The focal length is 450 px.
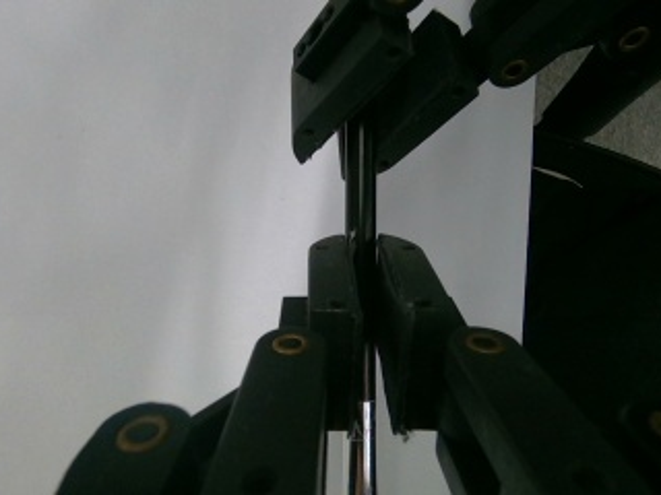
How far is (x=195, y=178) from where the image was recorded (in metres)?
0.18

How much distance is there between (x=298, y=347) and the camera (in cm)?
7.1

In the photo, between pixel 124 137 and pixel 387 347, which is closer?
pixel 387 347

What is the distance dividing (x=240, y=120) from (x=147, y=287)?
3.17 inches

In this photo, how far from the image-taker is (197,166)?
18.6 centimetres

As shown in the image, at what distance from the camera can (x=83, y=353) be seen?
0.539 ft

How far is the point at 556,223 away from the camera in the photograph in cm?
33.7

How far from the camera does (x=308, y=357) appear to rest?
0.07m

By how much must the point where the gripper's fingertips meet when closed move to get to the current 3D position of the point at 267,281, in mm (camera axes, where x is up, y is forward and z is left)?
(-6, 67, 32)

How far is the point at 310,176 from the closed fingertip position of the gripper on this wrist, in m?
0.09

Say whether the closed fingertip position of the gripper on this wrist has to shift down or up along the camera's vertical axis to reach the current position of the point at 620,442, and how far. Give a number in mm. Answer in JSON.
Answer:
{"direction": "down", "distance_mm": 17}

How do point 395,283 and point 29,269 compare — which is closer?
point 395,283

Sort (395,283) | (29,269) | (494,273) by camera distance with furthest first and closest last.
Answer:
(494,273) > (29,269) > (395,283)

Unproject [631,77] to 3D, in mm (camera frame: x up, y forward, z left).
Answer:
(162, 432, -286)

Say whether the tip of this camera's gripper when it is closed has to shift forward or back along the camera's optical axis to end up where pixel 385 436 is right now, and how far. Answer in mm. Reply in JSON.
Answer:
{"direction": "forward", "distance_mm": 62}

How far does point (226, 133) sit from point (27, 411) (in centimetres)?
13.1

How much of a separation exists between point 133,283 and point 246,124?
82mm

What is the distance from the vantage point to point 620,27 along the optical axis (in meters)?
0.09

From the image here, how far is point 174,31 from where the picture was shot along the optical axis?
0.20 metres

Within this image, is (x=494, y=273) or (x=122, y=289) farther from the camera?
(x=494, y=273)

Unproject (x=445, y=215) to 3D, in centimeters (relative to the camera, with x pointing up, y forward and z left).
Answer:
(1.4, 19.9, -5.0)

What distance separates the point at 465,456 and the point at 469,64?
7.7 cm

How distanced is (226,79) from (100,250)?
0.09 metres

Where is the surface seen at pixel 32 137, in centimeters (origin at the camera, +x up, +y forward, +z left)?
(4.5, 17.7, 12.2)

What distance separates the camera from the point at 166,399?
0.544 ft

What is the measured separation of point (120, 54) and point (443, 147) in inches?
5.83

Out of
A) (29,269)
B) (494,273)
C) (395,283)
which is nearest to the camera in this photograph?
(395,283)
